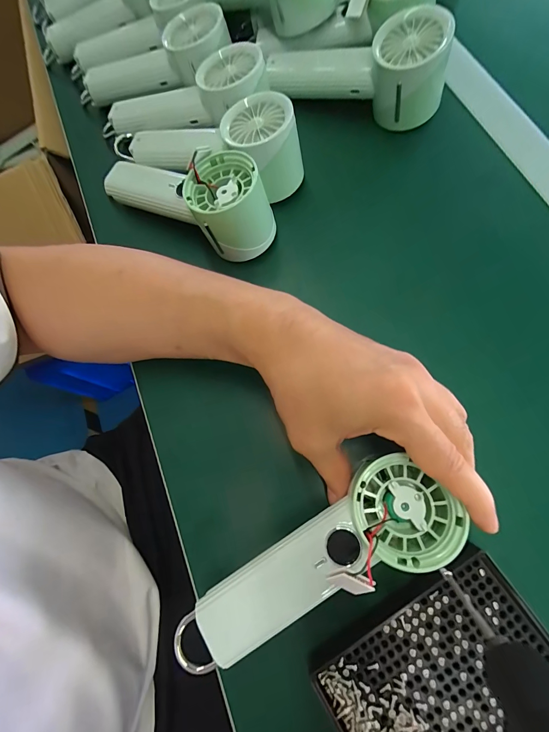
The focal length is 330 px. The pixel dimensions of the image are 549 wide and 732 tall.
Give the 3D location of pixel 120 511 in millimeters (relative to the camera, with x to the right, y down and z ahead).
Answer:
(-188, 177, 397)

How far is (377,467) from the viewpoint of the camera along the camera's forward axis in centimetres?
19.7

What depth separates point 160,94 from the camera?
0.33 m

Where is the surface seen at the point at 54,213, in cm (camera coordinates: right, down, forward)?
(-28.3, -19.7, 41.8)

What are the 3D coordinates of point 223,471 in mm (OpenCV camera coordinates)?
(-42, 88, 271)

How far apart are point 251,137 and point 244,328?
0.596 feet

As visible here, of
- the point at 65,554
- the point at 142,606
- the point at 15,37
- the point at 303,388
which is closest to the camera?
the point at 303,388

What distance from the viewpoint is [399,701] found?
0.20m

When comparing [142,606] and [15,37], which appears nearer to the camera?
[142,606]

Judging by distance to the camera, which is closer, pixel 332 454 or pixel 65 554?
pixel 332 454

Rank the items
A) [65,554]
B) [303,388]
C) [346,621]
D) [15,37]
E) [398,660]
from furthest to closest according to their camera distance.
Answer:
[15,37] > [65,554] > [346,621] > [398,660] > [303,388]

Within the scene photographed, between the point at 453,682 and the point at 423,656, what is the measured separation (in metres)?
0.02

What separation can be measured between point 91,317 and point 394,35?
0.35 metres

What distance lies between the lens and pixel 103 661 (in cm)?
26.8

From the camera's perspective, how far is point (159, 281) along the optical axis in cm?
23.0

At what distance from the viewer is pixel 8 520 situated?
0.23 m

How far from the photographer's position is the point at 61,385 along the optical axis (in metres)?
0.95

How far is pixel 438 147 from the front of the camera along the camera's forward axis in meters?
0.33

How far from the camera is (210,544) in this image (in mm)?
247

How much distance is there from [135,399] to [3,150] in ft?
2.46

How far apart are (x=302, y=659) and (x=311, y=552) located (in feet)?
0.28

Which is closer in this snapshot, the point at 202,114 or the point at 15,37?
the point at 202,114

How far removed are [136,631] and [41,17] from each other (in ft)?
2.44
